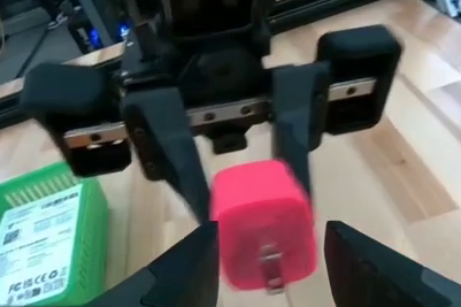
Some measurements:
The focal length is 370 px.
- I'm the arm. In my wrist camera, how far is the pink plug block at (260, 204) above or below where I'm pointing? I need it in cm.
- 0.6 cm up.
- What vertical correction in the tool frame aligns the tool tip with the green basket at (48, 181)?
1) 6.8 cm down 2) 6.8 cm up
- 1) 6.8 cm down
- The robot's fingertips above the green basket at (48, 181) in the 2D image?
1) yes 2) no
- 2) no
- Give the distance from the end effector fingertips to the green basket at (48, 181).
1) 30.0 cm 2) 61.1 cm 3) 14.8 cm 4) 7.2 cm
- 1) 30.0 cm
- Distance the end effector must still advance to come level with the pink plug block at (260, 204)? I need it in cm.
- 1.2 cm.
